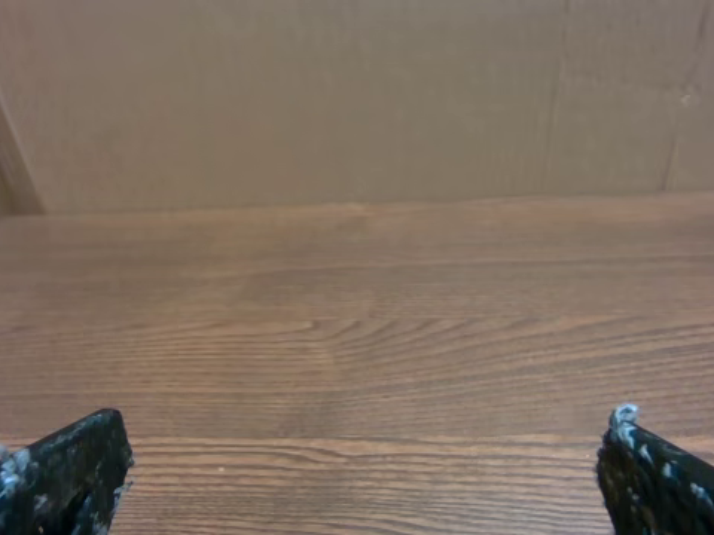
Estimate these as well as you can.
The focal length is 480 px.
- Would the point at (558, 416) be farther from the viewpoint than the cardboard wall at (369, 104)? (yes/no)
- No
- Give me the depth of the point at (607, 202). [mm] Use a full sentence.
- The range from the camera to the point at (607, 202) is 566 mm.
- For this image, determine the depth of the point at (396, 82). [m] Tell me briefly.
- The depth of the point at (396, 82) is 0.554 m.
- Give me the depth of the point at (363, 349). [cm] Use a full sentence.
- Relative to the camera, the point at (363, 349) sits at a depth of 37.2 cm.
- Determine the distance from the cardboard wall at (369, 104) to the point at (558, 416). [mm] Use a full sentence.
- The direct distance between the cardboard wall at (369, 104) and the point at (558, 416) works out to 407 mm.
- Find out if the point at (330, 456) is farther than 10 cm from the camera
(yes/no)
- Yes
